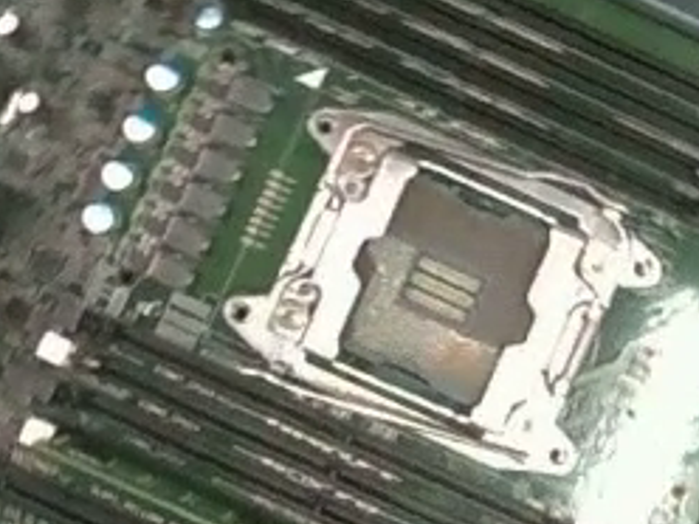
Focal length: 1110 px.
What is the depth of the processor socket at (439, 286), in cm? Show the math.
True span ≈ 8.4 cm
Edge pixels: (300, 231), (588, 346)
Span in the image = √((588 − 300)² + (346 − 231)²) = 310 px
Depth = focal length × true span / span in the image = 1110 × 8.4 / 310 = 30.1 cm
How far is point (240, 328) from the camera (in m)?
0.302
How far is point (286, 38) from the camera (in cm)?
30.4
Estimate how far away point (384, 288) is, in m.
0.300
